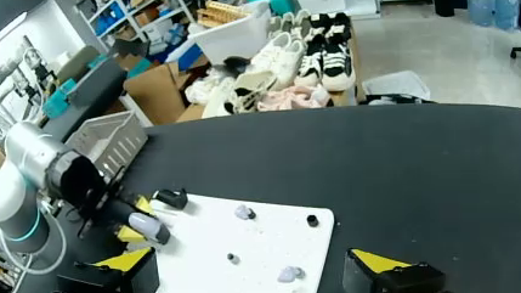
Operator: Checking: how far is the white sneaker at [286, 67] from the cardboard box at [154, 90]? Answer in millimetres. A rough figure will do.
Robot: The white sneaker at [286, 67] and the cardboard box at [154, 90] sit about 1052 mm from each other.
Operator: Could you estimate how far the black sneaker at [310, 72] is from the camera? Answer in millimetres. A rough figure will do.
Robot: The distance from the camera to the black sneaker at [310, 72] is 845 mm.
